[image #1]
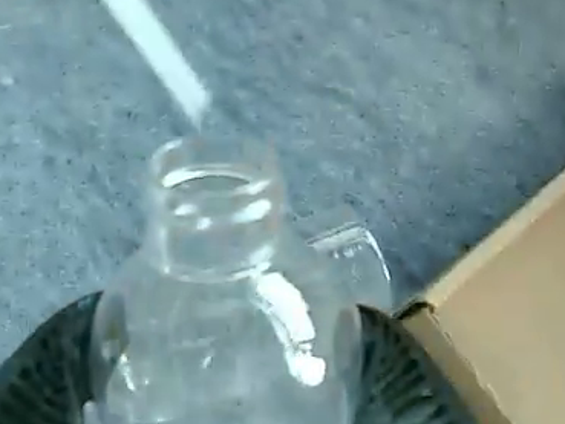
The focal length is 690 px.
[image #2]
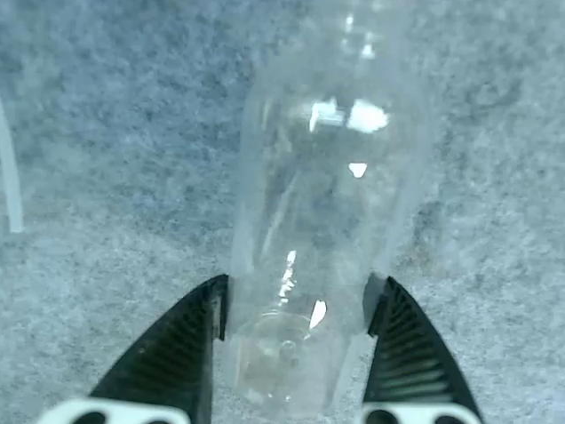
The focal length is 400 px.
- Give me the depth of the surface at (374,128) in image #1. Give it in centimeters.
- around 26.6 cm
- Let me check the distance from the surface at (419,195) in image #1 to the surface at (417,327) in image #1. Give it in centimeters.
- around 6.2 cm
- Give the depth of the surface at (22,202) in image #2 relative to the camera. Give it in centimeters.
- around 13.0 cm
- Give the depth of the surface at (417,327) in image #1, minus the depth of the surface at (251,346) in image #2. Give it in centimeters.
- 7.7 cm
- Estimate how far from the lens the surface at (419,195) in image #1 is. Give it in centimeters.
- around 26.1 cm
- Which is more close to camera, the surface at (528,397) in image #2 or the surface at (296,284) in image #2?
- the surface at (296,284) in image #2
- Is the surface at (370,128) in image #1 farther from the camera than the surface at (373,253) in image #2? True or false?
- true
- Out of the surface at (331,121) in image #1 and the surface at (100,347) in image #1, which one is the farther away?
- the surface at (331,121) in image #1
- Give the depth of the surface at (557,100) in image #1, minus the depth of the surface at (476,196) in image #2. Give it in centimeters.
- 15.5 cm
